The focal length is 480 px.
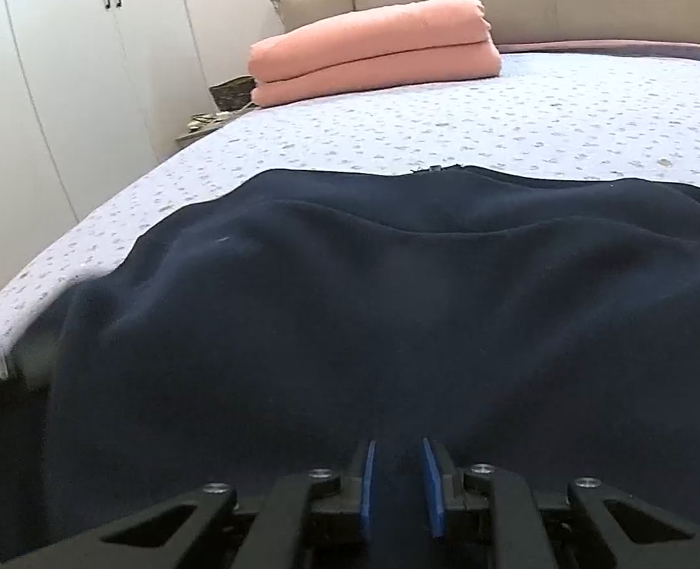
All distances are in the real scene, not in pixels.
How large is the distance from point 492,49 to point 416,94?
291 millimetres

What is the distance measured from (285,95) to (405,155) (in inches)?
25.81

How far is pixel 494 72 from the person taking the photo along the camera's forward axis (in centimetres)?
106.7

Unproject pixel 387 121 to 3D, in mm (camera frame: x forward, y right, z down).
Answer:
(818, 61, -293)

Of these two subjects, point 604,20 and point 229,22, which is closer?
point 604,20

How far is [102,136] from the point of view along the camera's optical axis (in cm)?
141.0

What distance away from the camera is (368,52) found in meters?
1.085

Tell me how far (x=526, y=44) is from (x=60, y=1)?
1564 mm

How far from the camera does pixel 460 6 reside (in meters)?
1.019

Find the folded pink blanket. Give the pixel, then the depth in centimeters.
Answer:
(376,51), 107.9 centimeters

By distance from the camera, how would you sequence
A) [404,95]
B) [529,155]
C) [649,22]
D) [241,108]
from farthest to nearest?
[241,108], [649,22], [404,95], [529,155]

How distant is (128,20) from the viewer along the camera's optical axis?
1.465m

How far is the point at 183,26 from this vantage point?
1.760 m

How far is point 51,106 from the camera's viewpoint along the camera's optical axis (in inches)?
47.27

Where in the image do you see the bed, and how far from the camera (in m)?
(583, 112), 0.716 m

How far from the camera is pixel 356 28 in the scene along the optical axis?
3.561 ft

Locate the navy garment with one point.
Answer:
(454,300)

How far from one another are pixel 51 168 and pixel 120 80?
1.490 ft

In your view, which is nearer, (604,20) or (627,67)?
(627,67)

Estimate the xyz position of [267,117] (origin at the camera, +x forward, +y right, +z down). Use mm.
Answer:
(1078, -200, -396)
